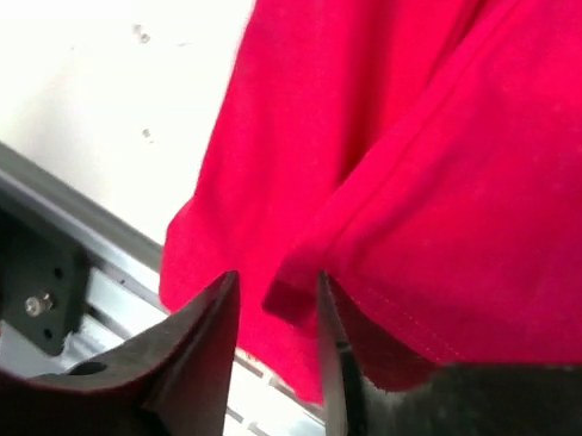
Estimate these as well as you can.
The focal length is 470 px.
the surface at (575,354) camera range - 141 millimeters
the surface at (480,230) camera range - 144 millimeters
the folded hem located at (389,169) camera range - 145 millimeters
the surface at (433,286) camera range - 150 millimeters
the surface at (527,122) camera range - 134 millimeters
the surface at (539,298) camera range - 141 millimeters
